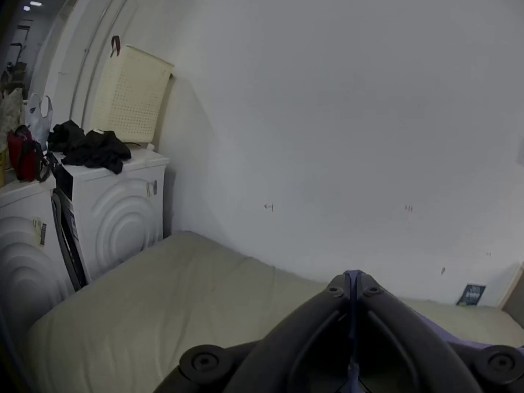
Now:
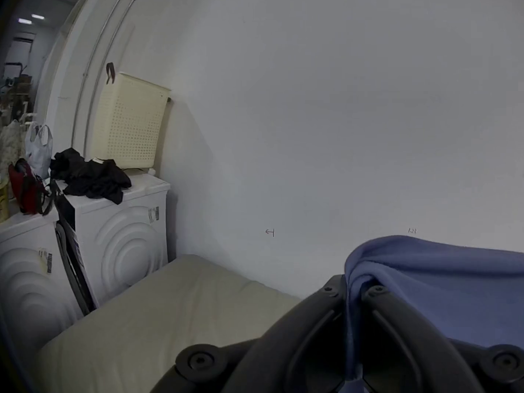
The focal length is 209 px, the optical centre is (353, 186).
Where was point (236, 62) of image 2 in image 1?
[242, 40]
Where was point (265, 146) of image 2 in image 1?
[268, 122]
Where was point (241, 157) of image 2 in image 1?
[243, 133]
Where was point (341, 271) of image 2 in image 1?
[338, 247]
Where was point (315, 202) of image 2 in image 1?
[315, 178]
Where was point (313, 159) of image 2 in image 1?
[315, 135]
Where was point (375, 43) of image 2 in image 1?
[379, 29]
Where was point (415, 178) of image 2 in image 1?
[413, 158]
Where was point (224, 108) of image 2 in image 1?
[228, 84]
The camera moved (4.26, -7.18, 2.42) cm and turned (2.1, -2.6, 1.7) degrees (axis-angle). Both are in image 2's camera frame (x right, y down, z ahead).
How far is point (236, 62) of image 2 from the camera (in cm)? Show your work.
Same point in image 1: (242, 40)
Lens distortion: too large to triangulate
Depth ≈ 85.9 cm
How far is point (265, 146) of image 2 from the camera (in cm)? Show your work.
Same point in image 1: (268, 122)
Lens distortion: too large to triangulate
Depth ≈ 90.9 cm
